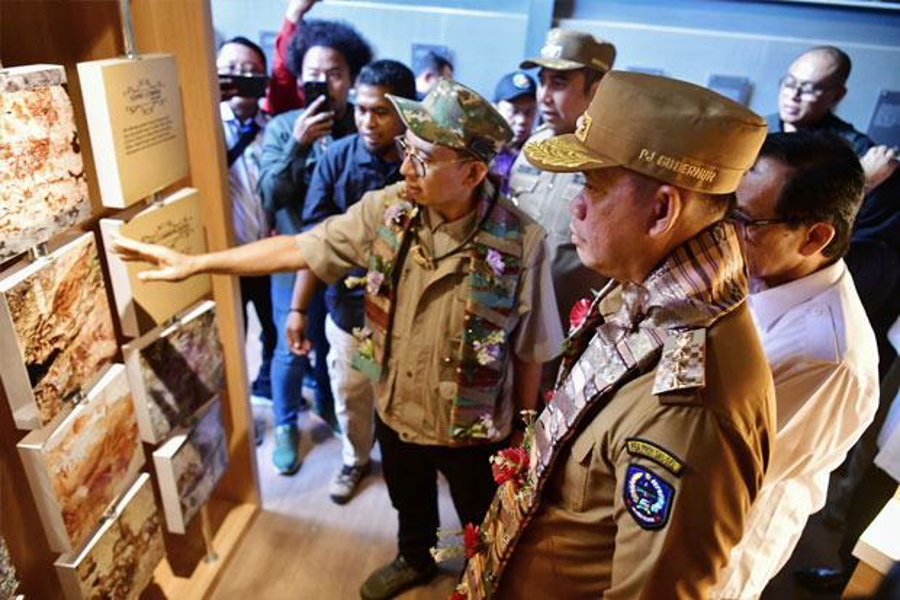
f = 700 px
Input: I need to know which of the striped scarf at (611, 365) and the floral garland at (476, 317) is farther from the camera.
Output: the floral garland
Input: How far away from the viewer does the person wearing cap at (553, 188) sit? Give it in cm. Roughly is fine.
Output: 183 cm
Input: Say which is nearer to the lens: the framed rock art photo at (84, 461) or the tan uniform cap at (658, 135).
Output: the tan uniform cap
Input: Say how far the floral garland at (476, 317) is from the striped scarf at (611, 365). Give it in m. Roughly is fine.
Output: 0.45 m
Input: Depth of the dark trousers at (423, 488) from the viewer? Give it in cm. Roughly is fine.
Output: 161 cm
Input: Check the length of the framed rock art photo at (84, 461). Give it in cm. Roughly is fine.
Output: 32 cm
